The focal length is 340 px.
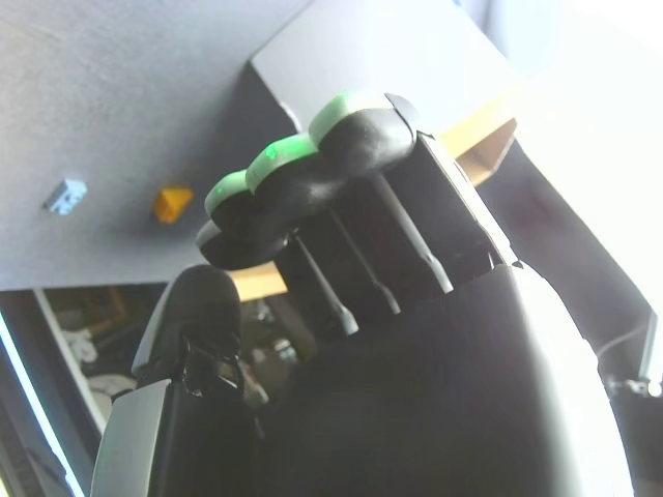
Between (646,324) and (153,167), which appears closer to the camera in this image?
(153,167)

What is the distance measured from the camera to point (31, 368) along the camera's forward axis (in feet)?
1.69

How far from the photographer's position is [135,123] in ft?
0.89

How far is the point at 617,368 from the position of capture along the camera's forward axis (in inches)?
19.05

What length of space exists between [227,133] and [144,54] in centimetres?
11.2

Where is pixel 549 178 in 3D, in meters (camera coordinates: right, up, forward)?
(0.301, 0.133, 0.526)

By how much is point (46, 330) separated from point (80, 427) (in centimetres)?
17.7

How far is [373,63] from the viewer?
9.83 inches

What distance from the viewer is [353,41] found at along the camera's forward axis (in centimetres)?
25.5

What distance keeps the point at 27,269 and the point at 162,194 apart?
15.6 centimetres

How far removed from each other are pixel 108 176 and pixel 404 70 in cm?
26.8

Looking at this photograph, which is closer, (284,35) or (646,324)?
(284,35)

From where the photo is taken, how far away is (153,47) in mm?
227

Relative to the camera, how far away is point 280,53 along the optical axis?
27.0 centimetres

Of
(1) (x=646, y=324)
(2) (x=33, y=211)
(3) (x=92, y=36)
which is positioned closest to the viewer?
(3) (x=92, y=36)

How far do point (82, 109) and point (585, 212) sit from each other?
60.3 cm

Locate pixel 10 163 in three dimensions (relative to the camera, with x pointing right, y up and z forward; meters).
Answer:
(-0.247, 0.073, 0.237)

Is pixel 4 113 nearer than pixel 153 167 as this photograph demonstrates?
Yes

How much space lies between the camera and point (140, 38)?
21.8cm

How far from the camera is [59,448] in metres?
0.48

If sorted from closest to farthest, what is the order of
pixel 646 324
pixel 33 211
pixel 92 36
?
pixel 92 36, pixel 33 211, pixel 646 324

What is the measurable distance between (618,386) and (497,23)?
0.50 meters

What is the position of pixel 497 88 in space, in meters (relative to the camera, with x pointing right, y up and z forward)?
(0.095, 0.117, 0.226)
